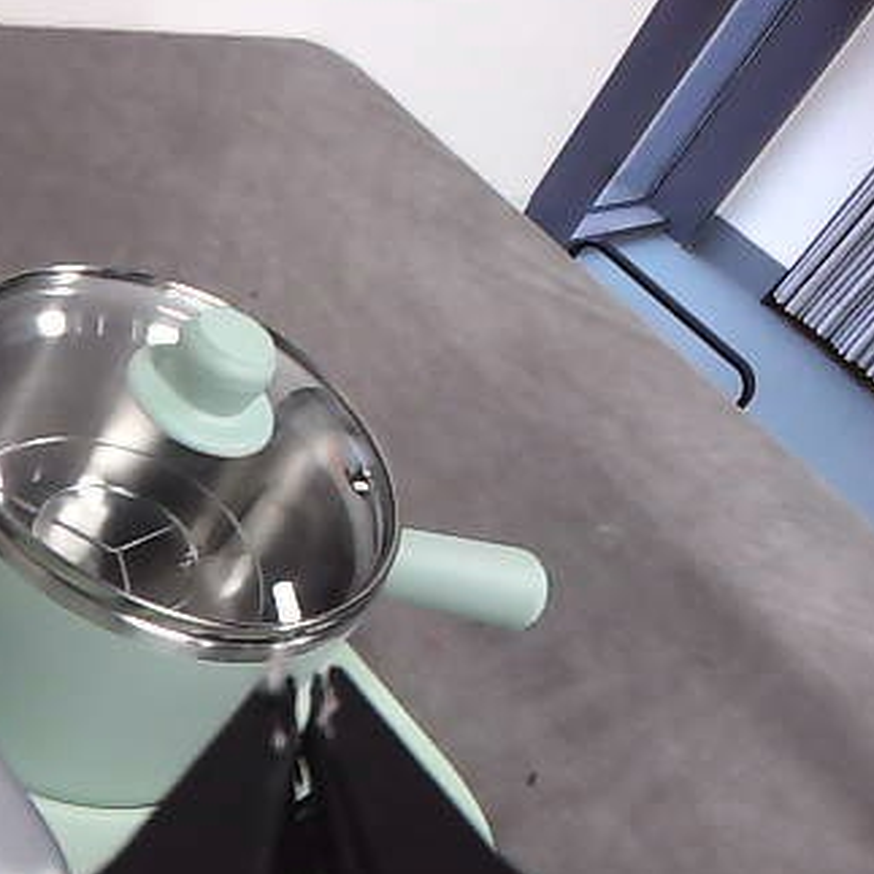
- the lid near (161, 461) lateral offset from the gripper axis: Left by 45 millimeters.
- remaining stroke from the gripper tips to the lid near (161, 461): 244 millimeters.
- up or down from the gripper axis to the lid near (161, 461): Down.
